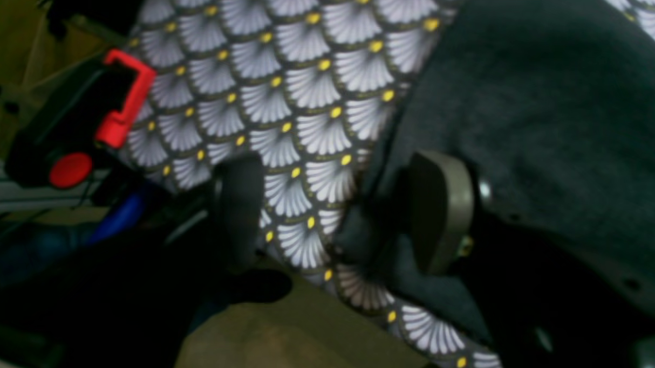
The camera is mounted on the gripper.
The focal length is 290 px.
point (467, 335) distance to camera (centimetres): 14.1
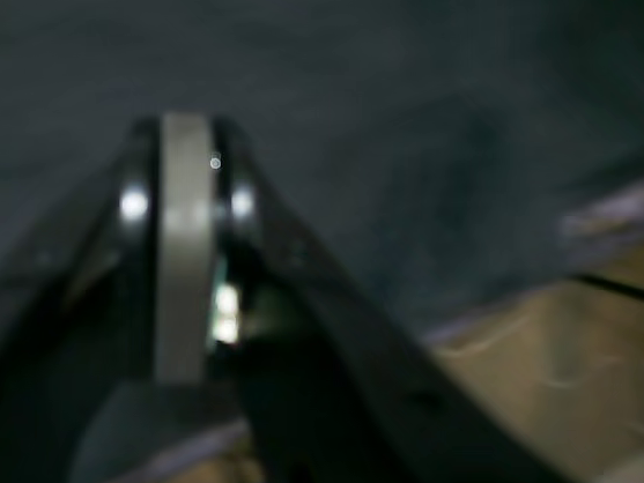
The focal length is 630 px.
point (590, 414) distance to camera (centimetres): 147.7
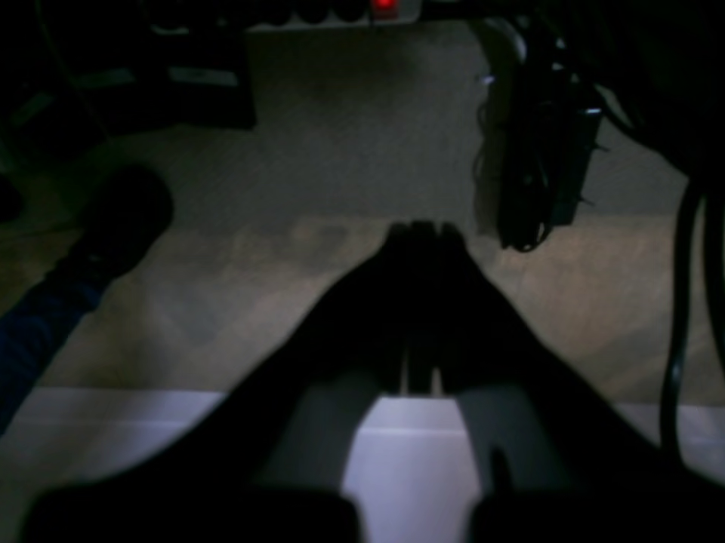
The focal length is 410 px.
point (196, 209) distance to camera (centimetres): 84.9
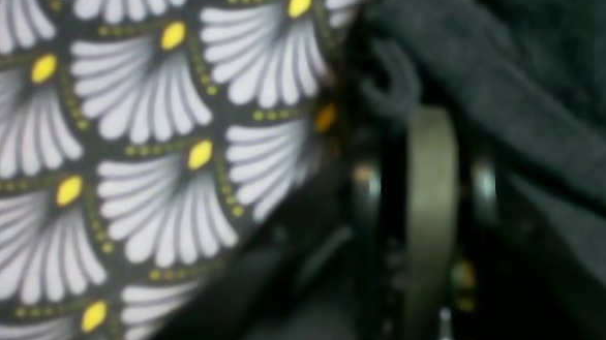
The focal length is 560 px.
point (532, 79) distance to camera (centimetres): 10.8
